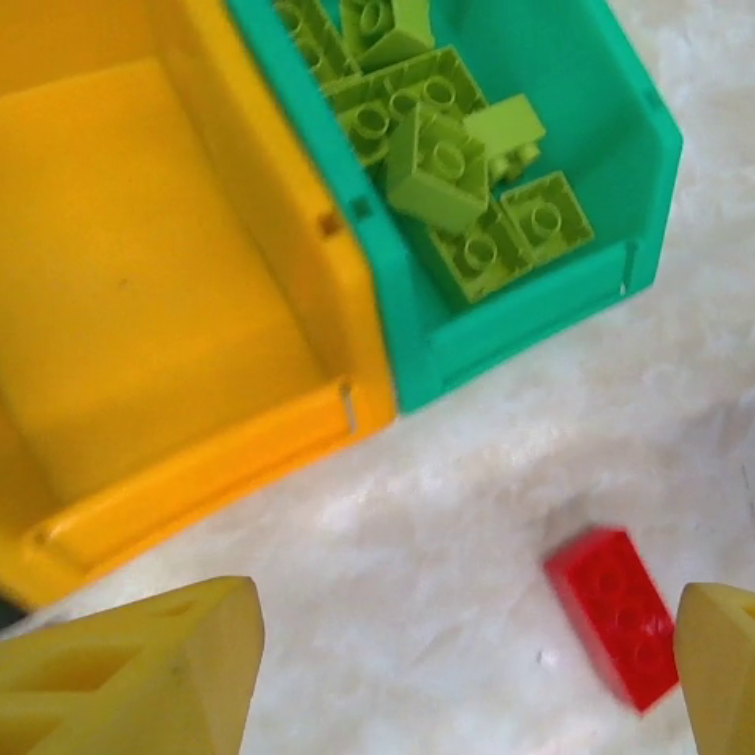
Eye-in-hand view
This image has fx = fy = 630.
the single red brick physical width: 1.4 inches
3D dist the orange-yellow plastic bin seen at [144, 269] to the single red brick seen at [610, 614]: 8.5 inches
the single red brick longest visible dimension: 2.6 inches
